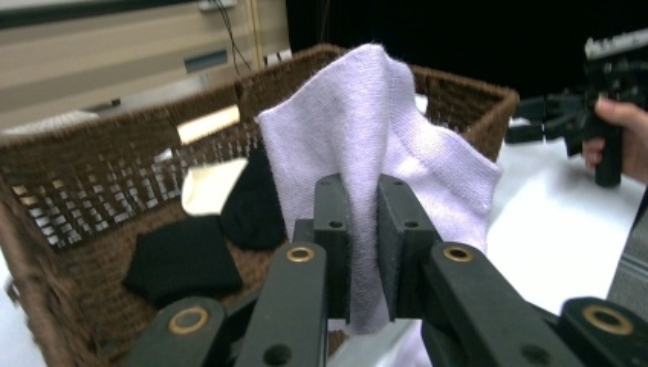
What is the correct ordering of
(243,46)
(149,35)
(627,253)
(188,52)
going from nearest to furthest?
(627,253)
(149,35)
(188,52)
(243,46)

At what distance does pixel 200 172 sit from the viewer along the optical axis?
1.238ft

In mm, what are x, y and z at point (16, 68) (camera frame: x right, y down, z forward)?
(-1044, -391, 1119)

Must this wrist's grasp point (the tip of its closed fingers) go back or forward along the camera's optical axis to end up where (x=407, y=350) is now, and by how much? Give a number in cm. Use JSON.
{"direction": "forward", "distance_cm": 12.9}

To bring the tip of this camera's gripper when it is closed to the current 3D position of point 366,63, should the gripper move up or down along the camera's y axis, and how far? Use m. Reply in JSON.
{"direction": "up", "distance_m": 0.042}

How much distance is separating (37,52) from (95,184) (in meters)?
1.214

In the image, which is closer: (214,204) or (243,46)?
(214,204)

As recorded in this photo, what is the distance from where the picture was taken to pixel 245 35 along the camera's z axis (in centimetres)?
163.7

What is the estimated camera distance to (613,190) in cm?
38.7

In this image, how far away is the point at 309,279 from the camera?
6.1 centimetres

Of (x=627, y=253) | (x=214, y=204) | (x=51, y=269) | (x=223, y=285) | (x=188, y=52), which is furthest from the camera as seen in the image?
(x=188, y=52)

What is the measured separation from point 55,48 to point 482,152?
146.1 cm

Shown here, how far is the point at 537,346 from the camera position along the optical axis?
46 millimetres

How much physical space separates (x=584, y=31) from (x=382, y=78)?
1.265 metres

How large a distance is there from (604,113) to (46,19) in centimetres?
118.9

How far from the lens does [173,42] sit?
4.666 feet

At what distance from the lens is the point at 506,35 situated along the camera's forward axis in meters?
1.167

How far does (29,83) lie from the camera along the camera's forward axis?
116.3cm

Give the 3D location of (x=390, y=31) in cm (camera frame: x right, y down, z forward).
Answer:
(30.8, -68.9, 149.8)

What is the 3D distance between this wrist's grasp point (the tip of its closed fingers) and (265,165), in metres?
0.263

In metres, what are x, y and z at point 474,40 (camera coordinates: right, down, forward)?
(0.579, -0.543, 1.254)

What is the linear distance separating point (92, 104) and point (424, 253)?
160.9 cm

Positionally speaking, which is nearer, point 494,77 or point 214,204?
point 214,204

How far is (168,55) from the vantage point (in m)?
1.437

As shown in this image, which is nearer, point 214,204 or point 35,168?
point 35,168

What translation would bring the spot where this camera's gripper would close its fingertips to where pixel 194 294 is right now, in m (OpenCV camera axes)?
(-0.113, 0.083, 0.152)

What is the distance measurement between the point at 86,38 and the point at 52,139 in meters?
1.237
